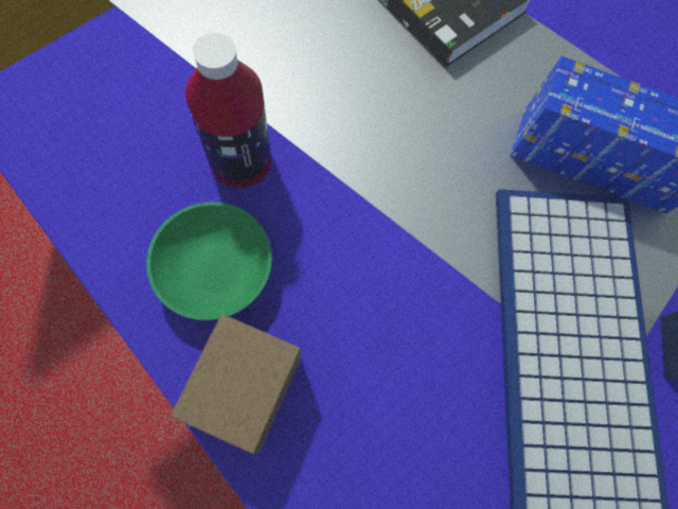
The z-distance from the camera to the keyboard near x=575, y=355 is 48 cm.
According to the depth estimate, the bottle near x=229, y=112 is 41 cm from the camera.
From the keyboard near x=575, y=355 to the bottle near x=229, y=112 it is 36 cm.
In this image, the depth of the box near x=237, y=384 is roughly 41 cm.
